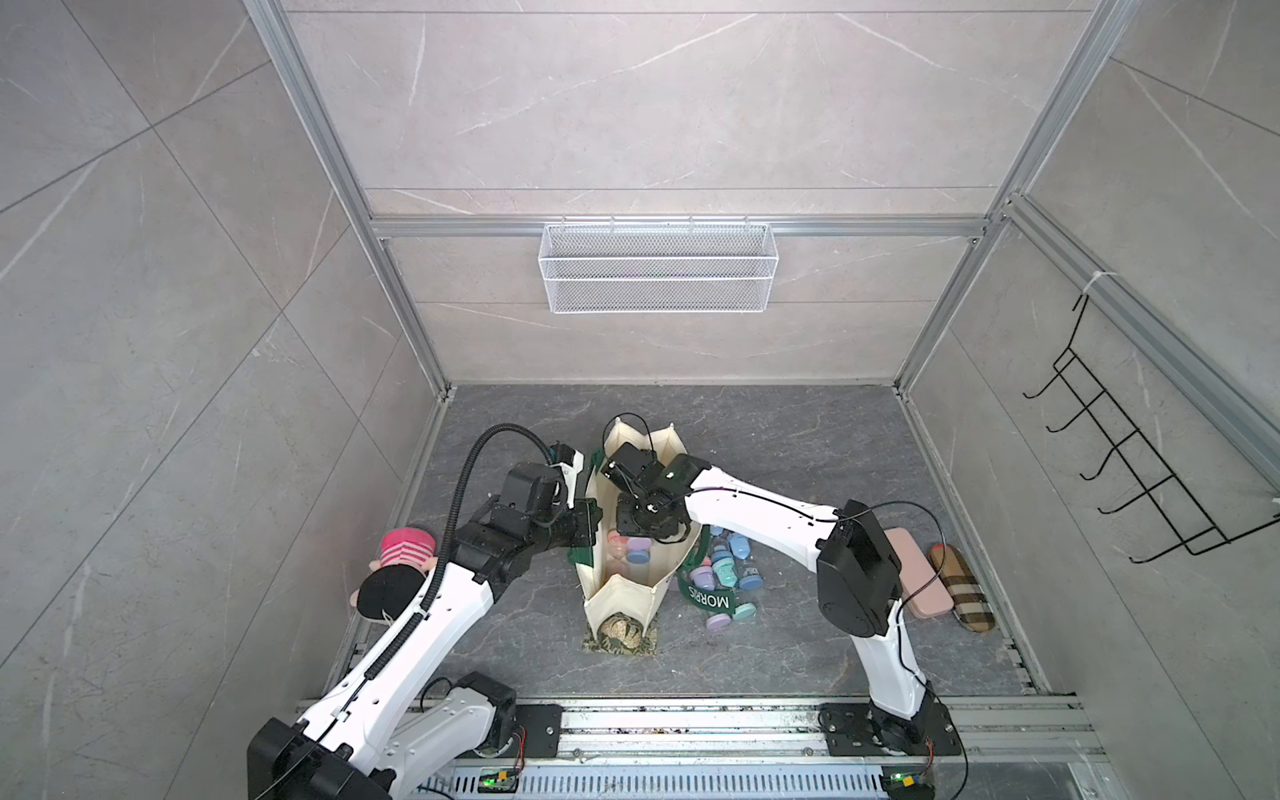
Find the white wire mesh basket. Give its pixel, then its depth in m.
(613, 277), 0.899 m
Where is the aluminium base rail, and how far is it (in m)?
(590, 746), 0.743 m
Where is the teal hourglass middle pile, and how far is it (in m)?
(723, 566), 0.891 m
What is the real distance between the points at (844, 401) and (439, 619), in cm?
103.3
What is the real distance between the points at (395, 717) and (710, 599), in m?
0.527
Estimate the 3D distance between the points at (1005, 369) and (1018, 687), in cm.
56.3
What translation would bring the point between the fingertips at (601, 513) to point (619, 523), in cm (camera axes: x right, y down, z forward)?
2.9, 1.5, -0.7
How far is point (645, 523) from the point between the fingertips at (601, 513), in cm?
8.1
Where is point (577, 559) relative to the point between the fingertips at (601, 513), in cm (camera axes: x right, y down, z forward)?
-2.7, 5.4, -7.7
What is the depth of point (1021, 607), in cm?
90.8
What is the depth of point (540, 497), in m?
0.597
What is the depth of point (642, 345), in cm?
118.5
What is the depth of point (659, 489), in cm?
62.9
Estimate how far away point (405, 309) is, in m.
1.061
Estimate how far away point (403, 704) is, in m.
0.442
